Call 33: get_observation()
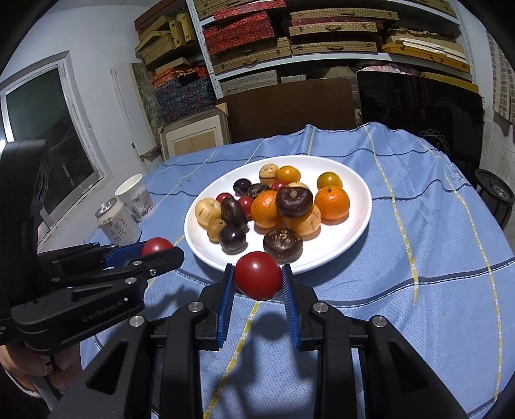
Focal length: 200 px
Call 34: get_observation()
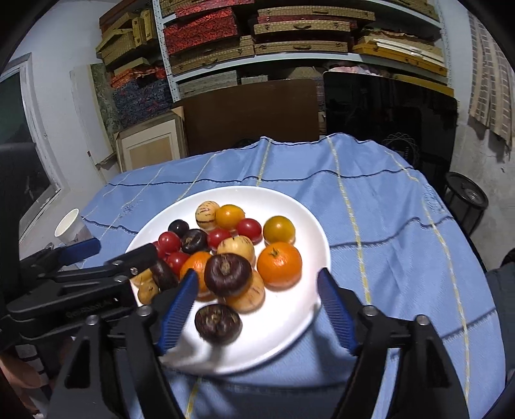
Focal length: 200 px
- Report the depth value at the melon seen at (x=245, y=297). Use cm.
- 16.5 cm
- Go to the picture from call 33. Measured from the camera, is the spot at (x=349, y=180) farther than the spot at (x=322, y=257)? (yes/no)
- Yes
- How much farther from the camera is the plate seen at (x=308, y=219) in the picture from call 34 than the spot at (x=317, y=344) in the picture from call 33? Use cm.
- 16.9 cm
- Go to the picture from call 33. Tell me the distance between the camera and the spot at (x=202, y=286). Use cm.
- 21.7 cm
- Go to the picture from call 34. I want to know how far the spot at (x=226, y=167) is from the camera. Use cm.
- 43.3 cm
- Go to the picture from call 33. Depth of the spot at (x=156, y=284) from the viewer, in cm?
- 23.5 cm
